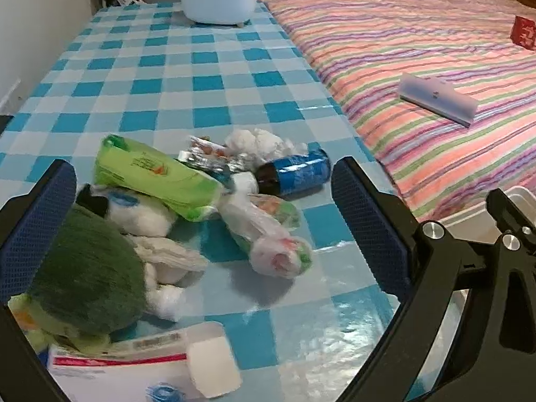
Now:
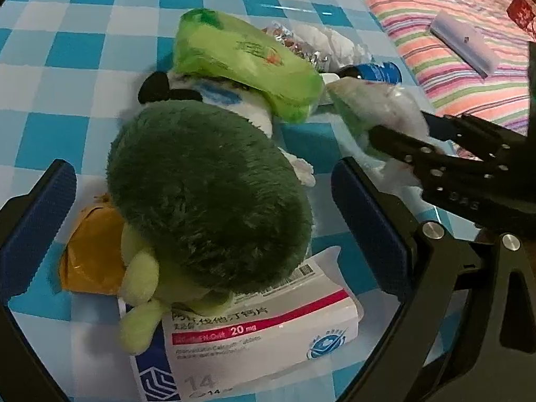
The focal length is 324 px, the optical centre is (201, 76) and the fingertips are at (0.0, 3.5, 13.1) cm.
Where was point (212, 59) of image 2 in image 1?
[111, 173]
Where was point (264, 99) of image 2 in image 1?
[160, 202]
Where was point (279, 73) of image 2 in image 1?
[164, 181]
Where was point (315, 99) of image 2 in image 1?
[209, 199]
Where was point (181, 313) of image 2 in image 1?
[63, 345]
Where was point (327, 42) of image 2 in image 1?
[253, 143]
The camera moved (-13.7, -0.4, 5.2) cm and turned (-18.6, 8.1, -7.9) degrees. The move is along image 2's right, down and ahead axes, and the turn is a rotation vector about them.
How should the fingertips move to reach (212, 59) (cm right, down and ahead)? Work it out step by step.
Match in image 1: (111, 173)
Lens distortion: small
Without the rotation = (111, 173) rotated by (18.6, -8.1, 7.9) degrees = (58, 51)
Shift in x = 58 - 212 = -154 px
Pixels from centre = 58 - 201 = -143 px
Depth = (focal length * move right - pixels from centre * move ahead) / shift = (324 * (-13.7) - (-143) * 5.2) / (-154) = (-4438.8 - (-743.6)) / (-154) = -3695.2 / (-154) = 24.0 cm
Right of the camera = (x - centre x) * depth / focal length = (212 - 201) * 24.0 / 324 = 0.8 cm
Down from the camera = (y - centre y) * depth / focal length = (59 - 76) * 24.0 / 324 = -1.3 cm
Offset = (right, down, depth) - fingertips = (0.8, -1.3, 24.0) - (0.0, 3.5, 13.1) = (0.8, -4.8, 10.9) cm
Between the fingers? no
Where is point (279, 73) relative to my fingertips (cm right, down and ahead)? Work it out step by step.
Match in image 1: (164, 181)
Lens distortion: small
Without the rotation = (164, 181) rotated by (18.6, -8.1, 7.9) degrees = (112, 65)
Shift in x = 112 - 279 = -167 px
Pixels from centre = 112 - 201 = -89 px
Depth = (focal length * move right - pixels from centre * move ahead) / shift = (324 * (-13.7) - (-89) * 5.2) / (-167) = (-4438.8 - (-462.8)) / (-167) = -3976 / (-167) = 23.8 cm
Right of the camera ≈ 5.9 cm
Down from the camera ≈ -0.2 cm
Offset = (right, down, depth) - fingertips = (5.9, -0.2, 23.8) - (0.0, 3.5, 13.1) = (5.9, -3.7, 10.7) cm
Between the fingers? no
